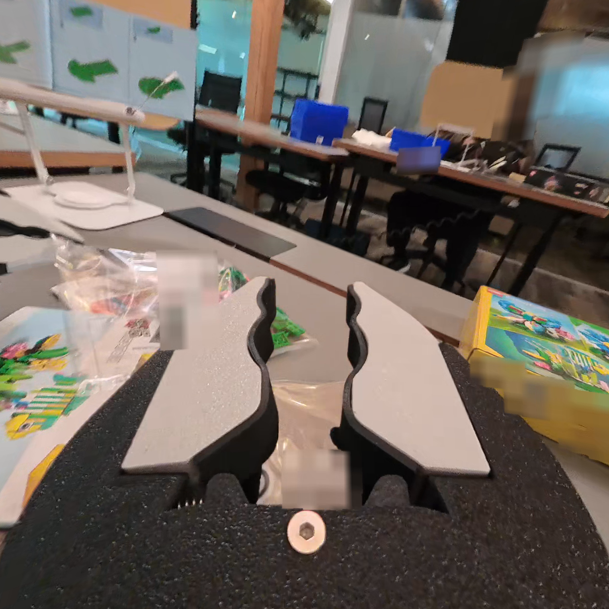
(1) Tell me the distance from the camera to the black chair at pixel (218, 94). Give it in centimeters. A rough figure will do. Write numbers in words.
Solution: Three hundred fifteen centimetres
(2) How far is the black chair at pixel (218, 94) away from the thick timber post at pixel (264, 48)? Give it in centimeters. A rough figure will do. Write numbers in words.
Solution: Eighty centimetres
(3) What's the camera depth reading for the surface at (277, 144)? Give it in centimeters. A rough figure will do. Write numbers in words.
Solution: One hundred seventy-seven centimetres
